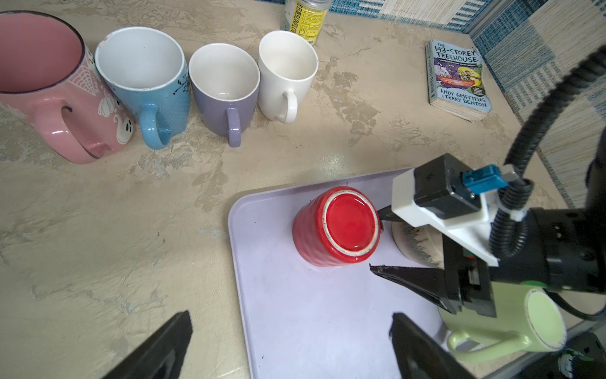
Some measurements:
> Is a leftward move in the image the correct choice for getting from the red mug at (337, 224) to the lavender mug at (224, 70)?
yes
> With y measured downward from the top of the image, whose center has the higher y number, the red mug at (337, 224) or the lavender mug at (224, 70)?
the red mug
